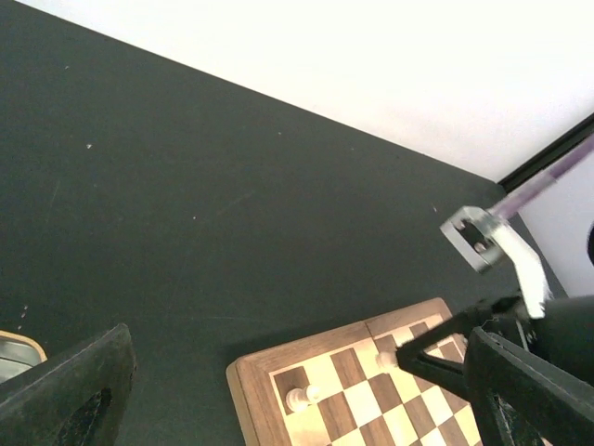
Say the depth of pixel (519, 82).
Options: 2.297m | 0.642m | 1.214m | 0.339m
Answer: 0.642m
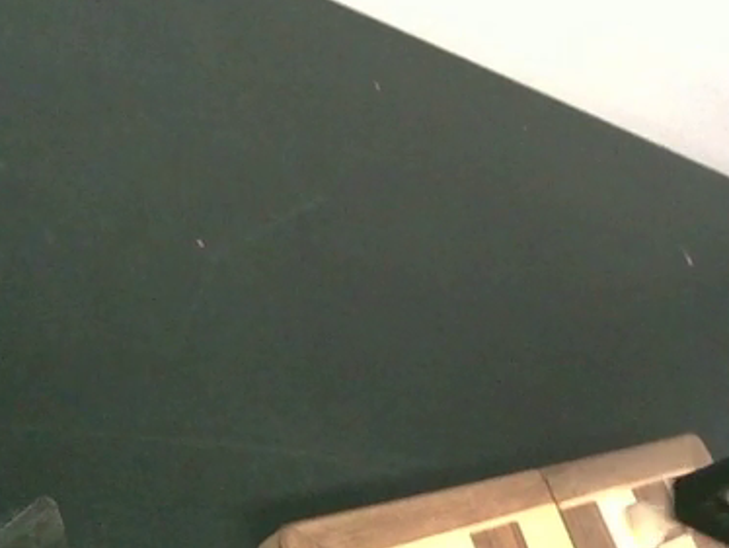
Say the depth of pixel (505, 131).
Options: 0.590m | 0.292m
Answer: 0.590m
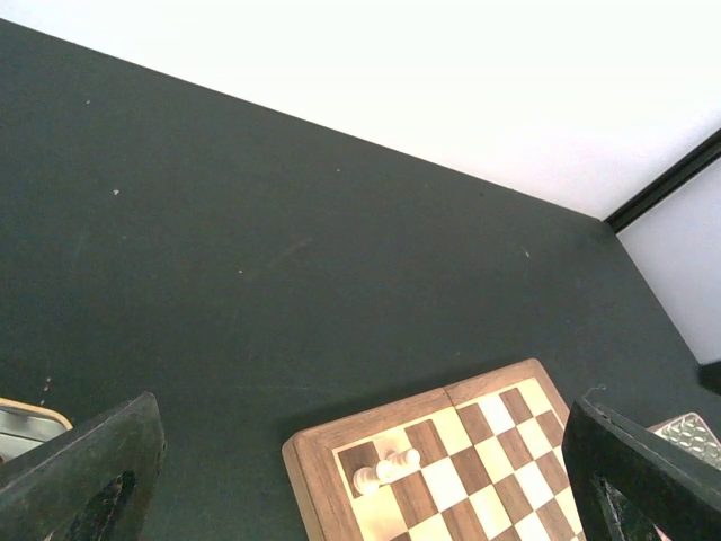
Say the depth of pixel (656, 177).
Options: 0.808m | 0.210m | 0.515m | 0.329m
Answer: 0.808m
